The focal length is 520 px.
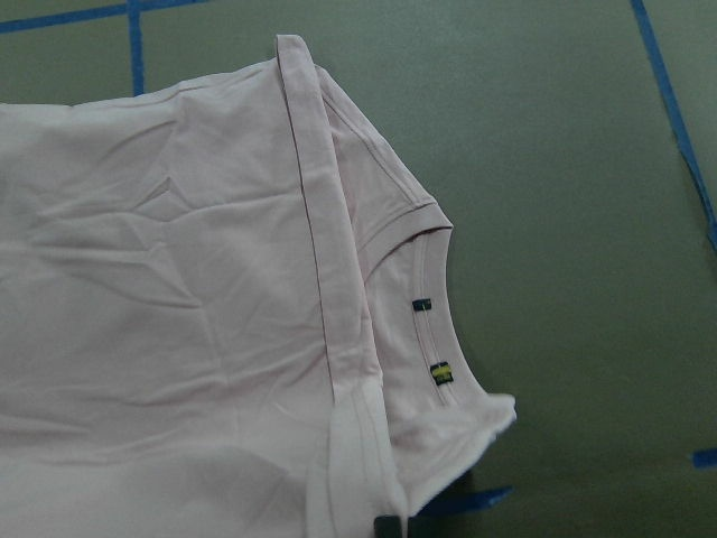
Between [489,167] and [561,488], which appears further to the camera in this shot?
[489,167]

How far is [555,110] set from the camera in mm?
386

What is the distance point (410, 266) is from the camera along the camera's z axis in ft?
1.178

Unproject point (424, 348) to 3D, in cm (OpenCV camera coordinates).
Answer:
(4.3, 5.4, 34.5)

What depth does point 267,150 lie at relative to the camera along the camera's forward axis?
376 millimetres

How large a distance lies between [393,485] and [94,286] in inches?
9.51

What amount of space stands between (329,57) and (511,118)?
14.5 centimetres

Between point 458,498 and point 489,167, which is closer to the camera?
point 458,498

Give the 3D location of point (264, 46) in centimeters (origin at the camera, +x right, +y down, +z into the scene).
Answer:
(-7.3, -17.0, 39.9)

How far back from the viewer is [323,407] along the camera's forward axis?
1.093 feet

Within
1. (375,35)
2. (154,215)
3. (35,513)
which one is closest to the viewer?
(35,513)

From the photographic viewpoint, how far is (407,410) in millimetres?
327

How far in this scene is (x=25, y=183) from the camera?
1.226 feet

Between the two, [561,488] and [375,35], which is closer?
[561,488]

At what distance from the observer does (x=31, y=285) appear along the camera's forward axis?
357 millimetres

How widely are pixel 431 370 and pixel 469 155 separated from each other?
158 millimetres

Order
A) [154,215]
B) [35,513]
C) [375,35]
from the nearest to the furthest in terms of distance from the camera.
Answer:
1. [35,513]
2. [154,215]
3. [375,35]

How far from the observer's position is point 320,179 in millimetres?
371

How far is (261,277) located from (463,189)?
15.6cm

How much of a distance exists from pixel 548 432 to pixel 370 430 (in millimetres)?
124

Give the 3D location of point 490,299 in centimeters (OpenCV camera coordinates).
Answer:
(8.9, 2.2, 35.4)

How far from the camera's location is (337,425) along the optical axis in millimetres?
300

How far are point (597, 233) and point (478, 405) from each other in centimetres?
15.1
